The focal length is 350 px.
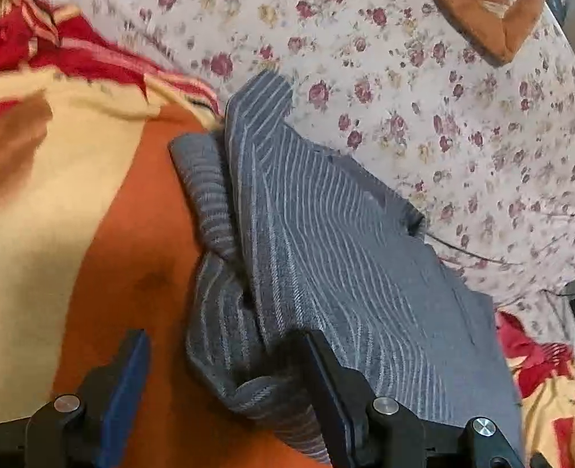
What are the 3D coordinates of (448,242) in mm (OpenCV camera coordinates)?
(250, 9, 504)

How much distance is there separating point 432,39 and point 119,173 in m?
0.440

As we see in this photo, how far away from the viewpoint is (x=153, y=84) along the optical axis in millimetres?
282

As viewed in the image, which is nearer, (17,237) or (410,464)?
(410,464)

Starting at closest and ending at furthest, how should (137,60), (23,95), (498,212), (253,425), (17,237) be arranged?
(17,237), (253,425), (23,95), (137,60), (498,212)

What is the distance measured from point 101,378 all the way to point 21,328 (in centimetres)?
5.4

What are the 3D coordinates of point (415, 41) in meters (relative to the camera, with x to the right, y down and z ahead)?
(0.181, -0.255, 0.399)

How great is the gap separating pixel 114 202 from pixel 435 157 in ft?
1.375

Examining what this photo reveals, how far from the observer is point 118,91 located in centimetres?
24.1

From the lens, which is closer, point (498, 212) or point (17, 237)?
point (17, 237)

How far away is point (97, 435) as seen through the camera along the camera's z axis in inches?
2.35

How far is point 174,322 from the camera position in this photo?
15.0cm

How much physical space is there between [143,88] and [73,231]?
18.6 centimetres

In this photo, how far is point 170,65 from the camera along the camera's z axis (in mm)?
319

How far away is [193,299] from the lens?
161mm

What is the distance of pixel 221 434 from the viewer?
0.129 meters

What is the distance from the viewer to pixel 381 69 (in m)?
0.392

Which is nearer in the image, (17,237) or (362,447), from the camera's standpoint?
(362,447)

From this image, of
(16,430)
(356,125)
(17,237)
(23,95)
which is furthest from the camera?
(356,125)

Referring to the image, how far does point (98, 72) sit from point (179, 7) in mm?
118

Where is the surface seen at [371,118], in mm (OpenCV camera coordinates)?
(105, -138, 401)

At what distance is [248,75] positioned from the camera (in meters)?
0.343

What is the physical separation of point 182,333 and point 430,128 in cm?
42.5
